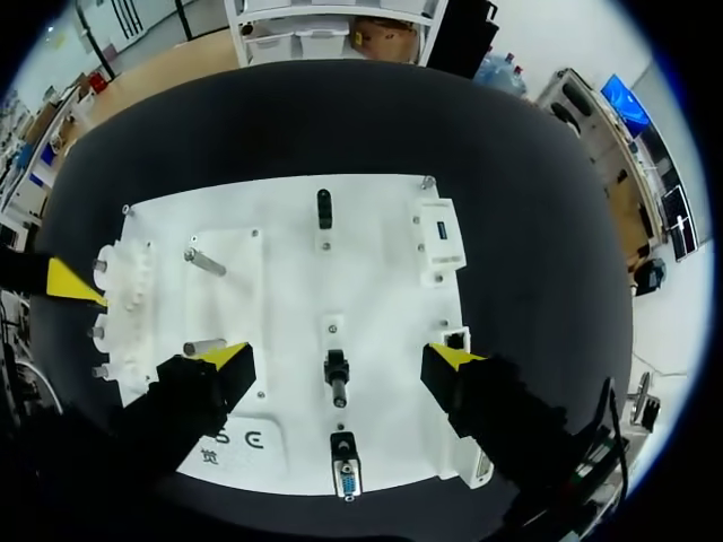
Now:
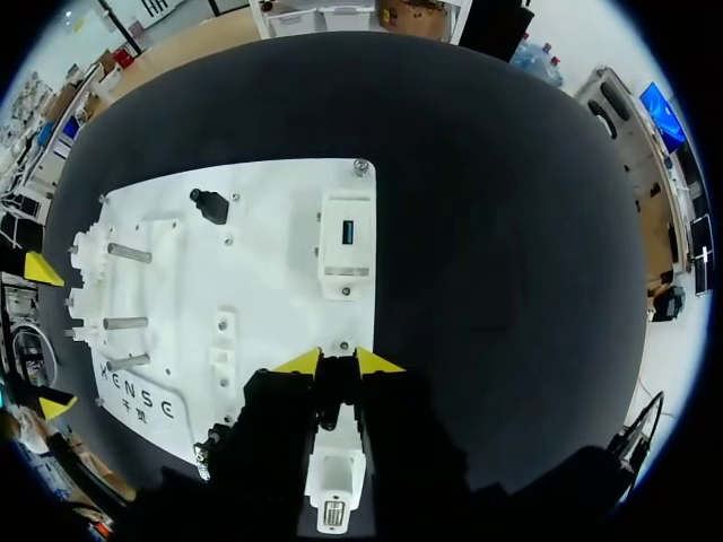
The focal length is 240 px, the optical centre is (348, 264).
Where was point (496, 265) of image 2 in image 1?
[522, 250]
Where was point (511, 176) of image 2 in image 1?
[518, 185]
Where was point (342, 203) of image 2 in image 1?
[432, 208]
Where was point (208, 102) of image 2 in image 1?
[249, 115]
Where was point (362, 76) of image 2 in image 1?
[397, 104]
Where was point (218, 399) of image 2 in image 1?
[325, 410]
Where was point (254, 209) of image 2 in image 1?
[344, 217]
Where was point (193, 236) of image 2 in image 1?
[280, 244]
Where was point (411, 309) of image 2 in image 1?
[479, 288]
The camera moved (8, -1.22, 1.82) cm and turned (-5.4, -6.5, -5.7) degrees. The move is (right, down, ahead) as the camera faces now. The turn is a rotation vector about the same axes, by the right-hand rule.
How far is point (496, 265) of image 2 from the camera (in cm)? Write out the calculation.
In image 1: (522, 250)
Lens distortion: too large to triangulate
Depth by eye ≈ 13.6 cm
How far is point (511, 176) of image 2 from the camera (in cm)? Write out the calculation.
In image 1: (518, 185)
Lens distortion: too large to triangulate
Depth by eye ≈ 14.6 cm
